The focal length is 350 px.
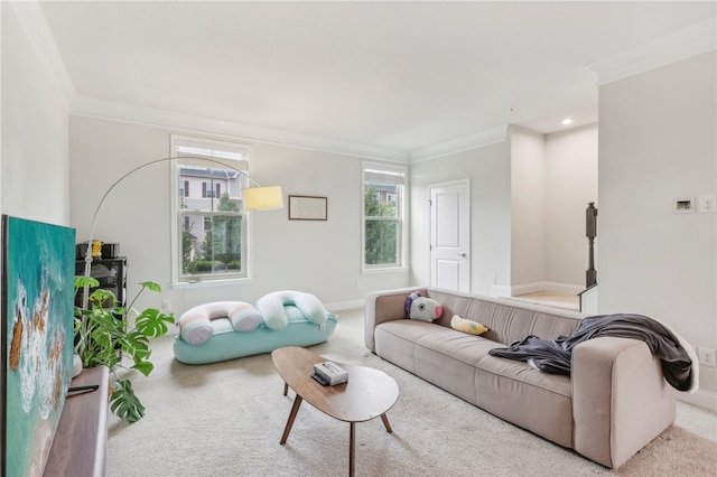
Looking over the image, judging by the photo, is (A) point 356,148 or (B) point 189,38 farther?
(A) point 356,148

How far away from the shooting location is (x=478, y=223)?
501cm

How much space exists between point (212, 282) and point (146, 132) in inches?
73.3

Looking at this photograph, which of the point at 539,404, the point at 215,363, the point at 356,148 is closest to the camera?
the point at 539,404

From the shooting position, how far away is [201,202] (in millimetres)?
4281

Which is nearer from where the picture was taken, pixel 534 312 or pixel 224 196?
pixel 534 312

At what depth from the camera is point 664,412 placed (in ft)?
6.69

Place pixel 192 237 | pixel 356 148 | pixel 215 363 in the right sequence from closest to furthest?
pixel 215 363
pixel 192 237
pixel 356 148

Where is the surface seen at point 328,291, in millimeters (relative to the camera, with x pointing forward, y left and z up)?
(5234, 446, -800)

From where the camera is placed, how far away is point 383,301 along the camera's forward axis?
11.0 ft

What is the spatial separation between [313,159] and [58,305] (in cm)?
405

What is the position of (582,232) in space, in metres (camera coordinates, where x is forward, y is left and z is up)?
(4.89, -3.14, 0.09)

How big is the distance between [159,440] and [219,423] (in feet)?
1.07

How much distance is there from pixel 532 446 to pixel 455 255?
356 cm

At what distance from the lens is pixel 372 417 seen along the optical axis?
1628mm

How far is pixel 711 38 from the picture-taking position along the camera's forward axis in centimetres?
234

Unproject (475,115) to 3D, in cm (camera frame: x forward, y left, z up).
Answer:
(418, -140, 147)

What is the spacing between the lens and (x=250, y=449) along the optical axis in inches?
76.1

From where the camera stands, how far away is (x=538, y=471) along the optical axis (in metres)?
1.73

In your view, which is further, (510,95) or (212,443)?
(510,95)

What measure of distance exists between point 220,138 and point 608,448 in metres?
4.58

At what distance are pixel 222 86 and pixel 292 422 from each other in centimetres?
294

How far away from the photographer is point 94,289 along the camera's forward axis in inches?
126
